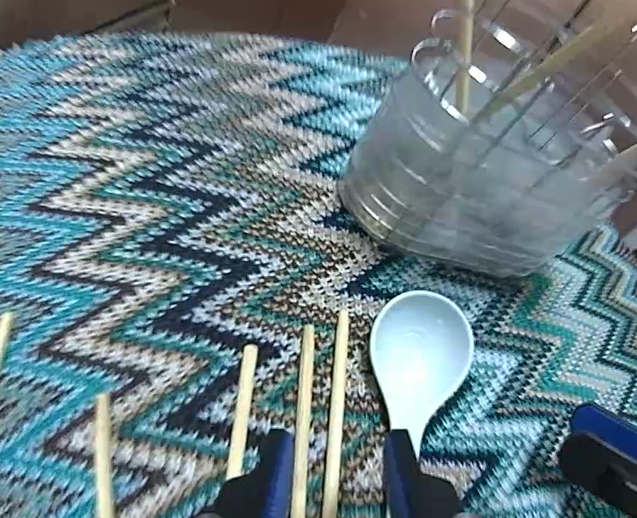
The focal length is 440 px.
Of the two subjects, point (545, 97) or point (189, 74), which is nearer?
point (545, 97)

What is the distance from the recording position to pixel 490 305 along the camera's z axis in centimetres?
23.6

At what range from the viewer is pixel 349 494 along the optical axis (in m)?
0.155

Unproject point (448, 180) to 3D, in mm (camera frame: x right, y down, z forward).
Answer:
(57, -36, 185)

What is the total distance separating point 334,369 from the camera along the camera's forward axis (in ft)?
0.598

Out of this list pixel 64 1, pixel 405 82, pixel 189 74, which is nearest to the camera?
pixel 405 82

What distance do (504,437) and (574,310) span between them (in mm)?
123

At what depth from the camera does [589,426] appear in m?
0.152

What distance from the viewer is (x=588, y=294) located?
10.94 inches

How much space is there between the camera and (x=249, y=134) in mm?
251

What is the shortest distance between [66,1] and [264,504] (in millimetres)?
425

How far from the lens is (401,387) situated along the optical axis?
180 millimetres

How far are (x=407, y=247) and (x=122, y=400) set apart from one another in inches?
6.17

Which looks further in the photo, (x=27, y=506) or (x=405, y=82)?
(x=405, y=82)

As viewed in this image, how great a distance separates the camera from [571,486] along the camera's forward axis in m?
0.184

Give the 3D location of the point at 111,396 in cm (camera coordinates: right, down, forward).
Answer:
(-8.1, 5.0, 15.0)

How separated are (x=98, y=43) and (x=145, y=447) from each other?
28.0 centimetres

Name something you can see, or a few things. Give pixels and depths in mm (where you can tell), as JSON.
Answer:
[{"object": "pale blue spoon", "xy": [417, 361], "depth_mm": 185}, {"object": "zigzag-patterned cloth", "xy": [119, 190], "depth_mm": 204}, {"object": "clear holder", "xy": [481, 183]}]
